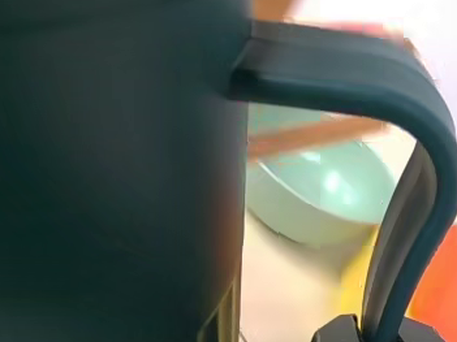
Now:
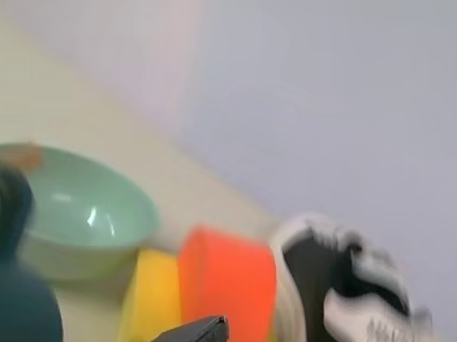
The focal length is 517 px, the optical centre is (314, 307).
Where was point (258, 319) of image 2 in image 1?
out of view
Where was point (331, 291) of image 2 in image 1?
out of view
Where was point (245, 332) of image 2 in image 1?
out of view
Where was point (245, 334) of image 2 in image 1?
out of view
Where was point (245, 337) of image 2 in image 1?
out of view
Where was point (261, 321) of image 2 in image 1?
out of view
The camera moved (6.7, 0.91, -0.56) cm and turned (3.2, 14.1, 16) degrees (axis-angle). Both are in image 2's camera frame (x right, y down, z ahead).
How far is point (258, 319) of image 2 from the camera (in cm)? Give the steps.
In image 1: out of view, so can't triangulate
Estimated depth ≈ 32.2 cm
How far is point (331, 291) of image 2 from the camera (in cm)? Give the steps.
In image 1: out of view, so can't triangulate
Estimated depth ≈ 36.2 cm
